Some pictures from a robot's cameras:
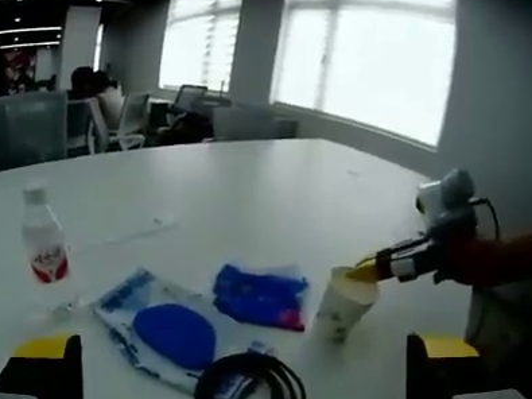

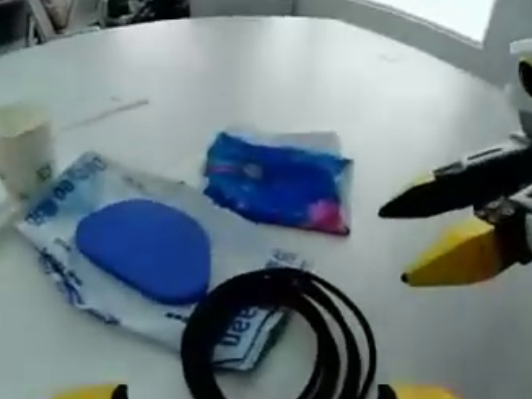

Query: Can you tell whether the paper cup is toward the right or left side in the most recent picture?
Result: Left
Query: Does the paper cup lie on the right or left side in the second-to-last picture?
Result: Right
